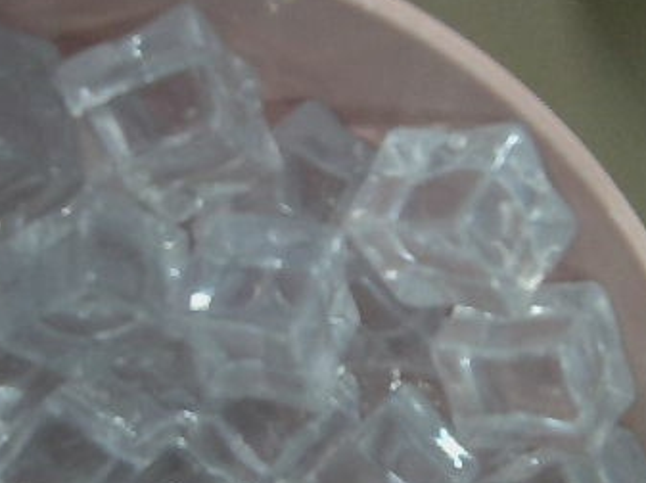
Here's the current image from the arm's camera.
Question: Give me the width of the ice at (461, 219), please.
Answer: Something like 3.3 cm.

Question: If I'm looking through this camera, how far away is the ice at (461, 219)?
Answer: 12.7 cm or so.

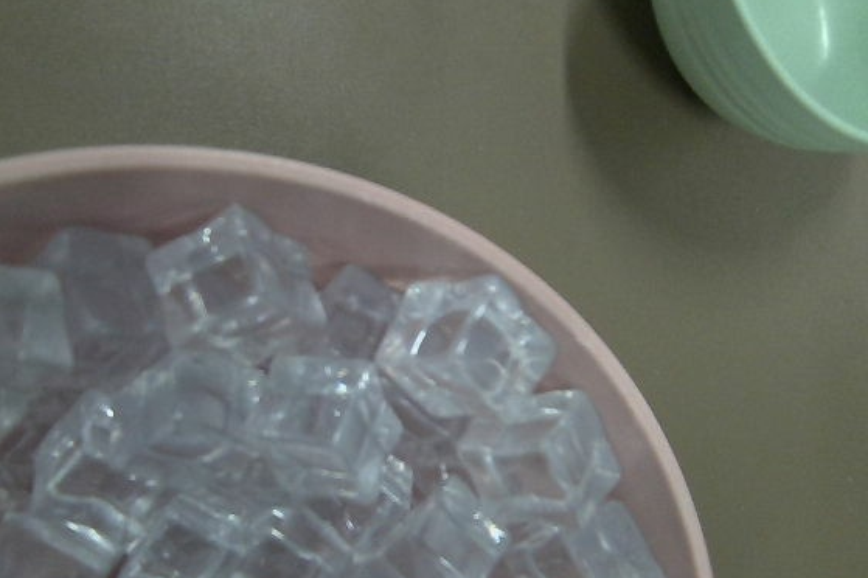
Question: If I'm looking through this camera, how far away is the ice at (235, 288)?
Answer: 13.2 cm or so.

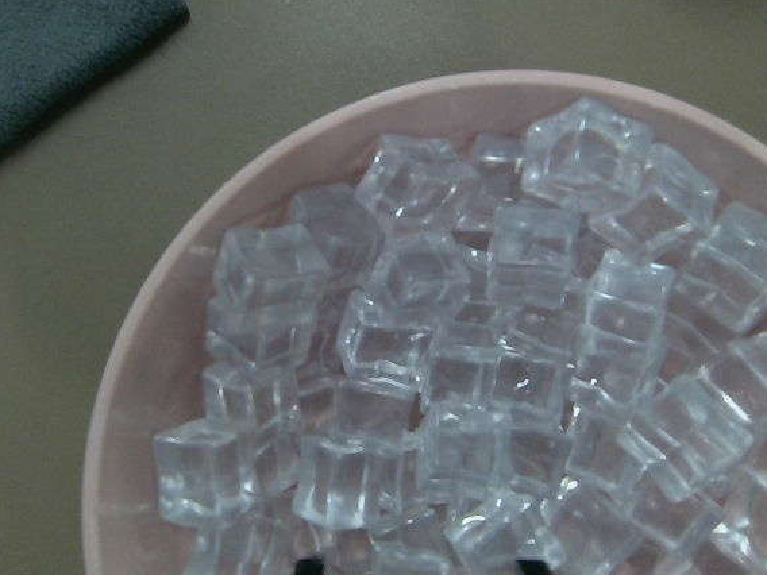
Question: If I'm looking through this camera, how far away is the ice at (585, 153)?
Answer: 15.5 cm or so.

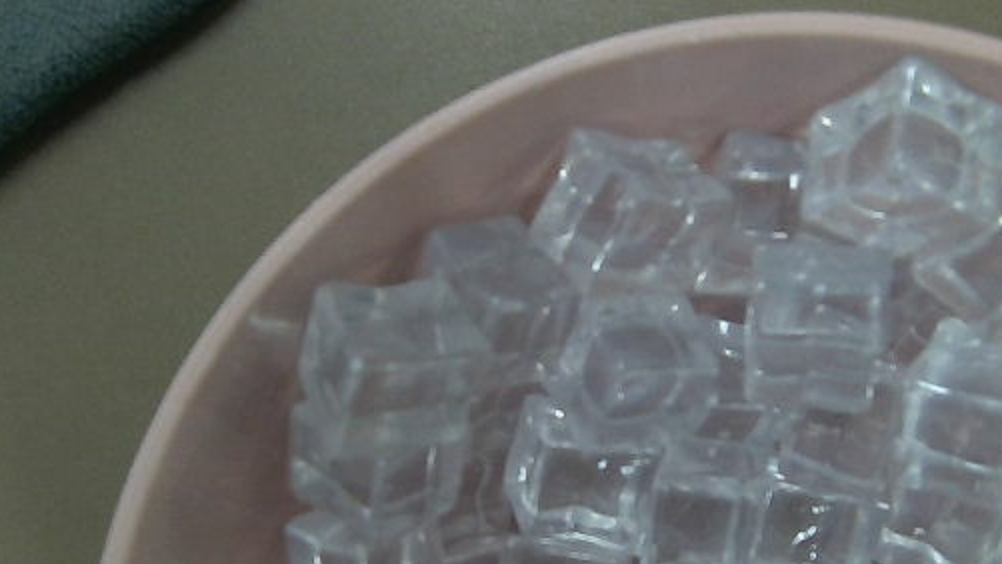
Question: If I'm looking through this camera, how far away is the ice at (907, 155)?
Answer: 14.1 cm or so.

